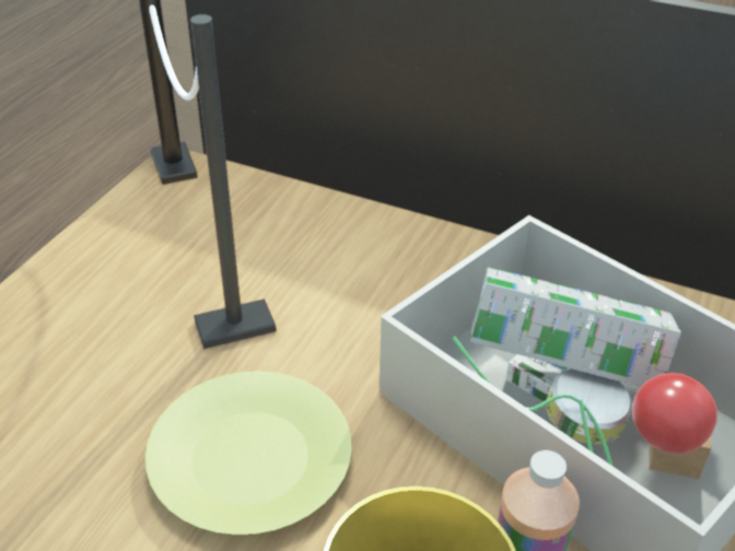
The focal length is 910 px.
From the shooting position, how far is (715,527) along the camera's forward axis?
2.655 feet

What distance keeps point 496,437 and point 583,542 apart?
0.131 m

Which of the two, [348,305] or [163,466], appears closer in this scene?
[163,466]

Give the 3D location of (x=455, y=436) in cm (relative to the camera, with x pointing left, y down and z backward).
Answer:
(-9.5, 17.4, -98.6)

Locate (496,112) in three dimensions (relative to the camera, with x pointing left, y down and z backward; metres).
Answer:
(-0.184, -0.234, -1.309)

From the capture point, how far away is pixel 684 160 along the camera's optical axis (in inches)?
48.50

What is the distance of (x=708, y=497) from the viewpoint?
3.123 feet

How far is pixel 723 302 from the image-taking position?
1188 mm

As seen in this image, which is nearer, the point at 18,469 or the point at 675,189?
the point at 18,469

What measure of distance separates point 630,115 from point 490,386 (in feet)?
1.668

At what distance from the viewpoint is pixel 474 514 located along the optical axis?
834 millimetres

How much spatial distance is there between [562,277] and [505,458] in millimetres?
279

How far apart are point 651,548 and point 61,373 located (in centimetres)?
67.9

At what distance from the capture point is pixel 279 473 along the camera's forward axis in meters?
0.963

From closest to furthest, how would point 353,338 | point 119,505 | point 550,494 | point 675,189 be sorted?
point 550,494 < point 119,505 < point 353,338 < point 675,189

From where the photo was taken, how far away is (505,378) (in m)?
1.072

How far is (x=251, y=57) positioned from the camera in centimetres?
143.5
